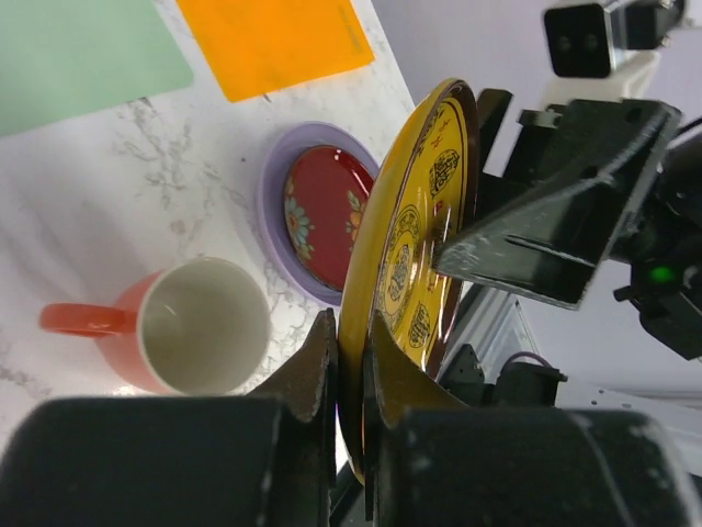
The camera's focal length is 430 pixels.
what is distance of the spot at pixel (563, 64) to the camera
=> 24.9 cm
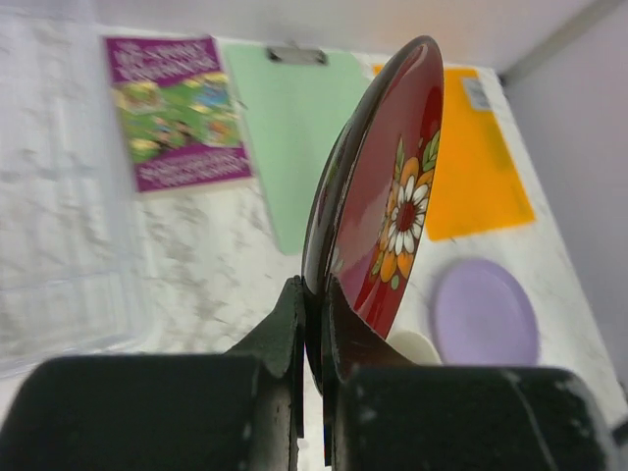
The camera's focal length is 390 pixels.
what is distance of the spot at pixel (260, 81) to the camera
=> 53.5 cm
